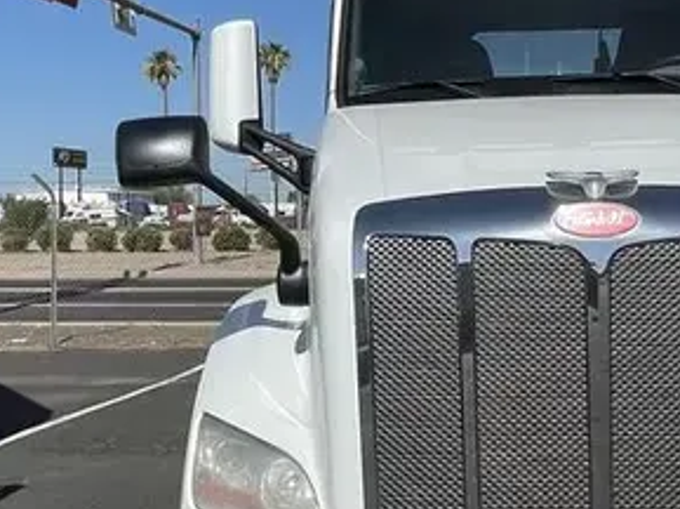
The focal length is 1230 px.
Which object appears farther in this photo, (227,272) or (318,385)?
(227,272)

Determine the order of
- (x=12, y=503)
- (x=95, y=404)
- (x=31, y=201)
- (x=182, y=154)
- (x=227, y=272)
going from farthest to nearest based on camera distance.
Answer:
(x=31, y=201) > (x=227, y=272) > (x=95, y=404) > (x=12, y=503) > (x=182, y=154)

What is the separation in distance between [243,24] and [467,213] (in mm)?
1750

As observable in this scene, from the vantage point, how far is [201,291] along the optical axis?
26.5m

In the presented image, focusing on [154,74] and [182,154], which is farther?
[154,74]

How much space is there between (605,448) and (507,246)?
571 mm

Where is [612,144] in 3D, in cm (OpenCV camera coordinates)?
(79, -32, 349)

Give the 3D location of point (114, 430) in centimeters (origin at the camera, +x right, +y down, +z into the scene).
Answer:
(-172, 134, 982)

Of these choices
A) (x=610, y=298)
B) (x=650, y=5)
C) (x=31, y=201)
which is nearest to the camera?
(x=610, y=298)

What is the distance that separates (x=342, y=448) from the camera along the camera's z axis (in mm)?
3226

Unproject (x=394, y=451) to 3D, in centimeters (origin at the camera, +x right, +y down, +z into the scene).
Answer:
(14, 50, 319)

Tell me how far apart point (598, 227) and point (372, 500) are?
35.8 inches

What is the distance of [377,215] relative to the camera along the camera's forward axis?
3.19 m

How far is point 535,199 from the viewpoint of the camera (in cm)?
307

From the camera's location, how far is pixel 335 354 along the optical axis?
3.22 m

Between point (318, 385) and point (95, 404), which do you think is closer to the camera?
point (318, 385)

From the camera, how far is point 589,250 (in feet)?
9.82

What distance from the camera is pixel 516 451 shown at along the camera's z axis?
10.3 ft

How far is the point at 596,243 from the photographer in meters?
2.99

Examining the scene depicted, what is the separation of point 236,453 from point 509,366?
0.80 meters

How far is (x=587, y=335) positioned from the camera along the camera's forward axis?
3.03 meters

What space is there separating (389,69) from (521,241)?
171 centimetres

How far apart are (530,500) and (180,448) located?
604 cm
